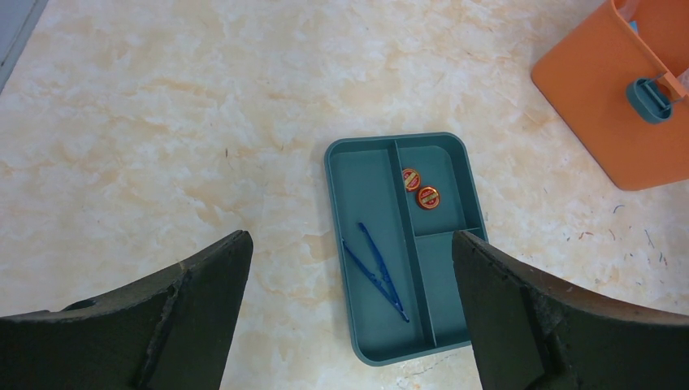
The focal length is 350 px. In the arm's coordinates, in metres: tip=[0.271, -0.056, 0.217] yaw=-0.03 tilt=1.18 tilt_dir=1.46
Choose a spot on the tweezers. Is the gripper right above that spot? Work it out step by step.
Tweezers: pixel (391, 296)
Spot straight below the gripper: (309, 276)
Gap right in the image ≈ 0.083 m
Gap up in the image ≈ -0.018 m
Image right, in the arm's axes = (cos(yaw), sin(yaw)) = (cos(-0.03), sin(-0.03)) = (1.000, -0.030)
Image up, in the arm's axes = (-sin(yaw), cos(yaw)) = (0.030, 1.000)
Move = gap right × image right + gap up × image up = 0.083 × (1.000, -0.030) + (-0.018) × (0.030, 1.000) = (0.082, -0.020) m
Goal = tip + move = (0.271, -0.056) + (0.082, -0.020) = (0.353, -0.076) m
Distance to move = √(0.082² + (-0.020)²) = 0.084 m
Lined up (within 0.02 m)? 0.084 ≥ 0.02, so no
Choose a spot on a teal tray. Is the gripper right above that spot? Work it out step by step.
Teal tray: pixel (412, 231)
Spot straight below the gripper: (309, 276)
Gap right in the image ≈ 0.101 m
Gap up in the image ≈ 0.045 m
Image right, in the arm's axes = (cos(yaw), sin(yaw)) = (cos(-0.03), sin(-0.03)) = (1.000, -0.030)
Image up, in the arm's axes = (-sin(yaw), cos(yaw)) = (0.030, 1.000)
Move = gap right × image right + gap up × image up = 0.101 × (1.000, -0.030) + 0.045 × (0.030, 1.000) = (0.102, 0.042) m
Goal = tip + move = (0.271, -0.056) + (0.102, 0.042) = (0.373, -0.014) m
Distance to move = √(0.102² + 0.042²) = 0.110 m
Lined up (within 0.02 m)? 0.110 ≥ 0.02, so no
